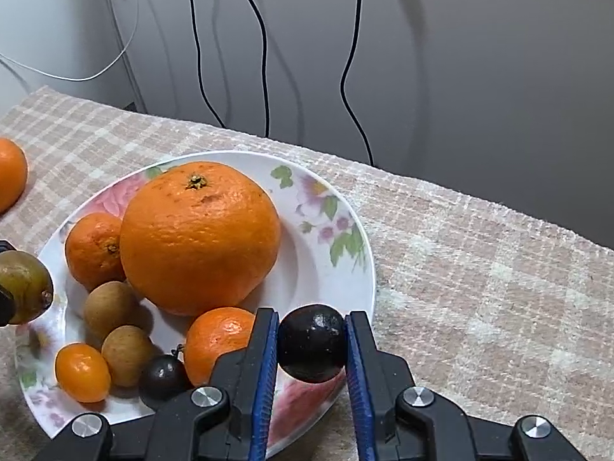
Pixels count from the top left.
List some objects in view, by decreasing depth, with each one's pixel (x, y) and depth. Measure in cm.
1. white floral plate: [325, 256]; 18.0 cm
2. orange fruit: [91, 247]; 17.0 cm
3. large orange fruit: [197, 238]; 14.9 cm
4. orange fruit: [216, 332]; 14.1 cm
5. orange fruit: [81, 371]; 13.2 cm

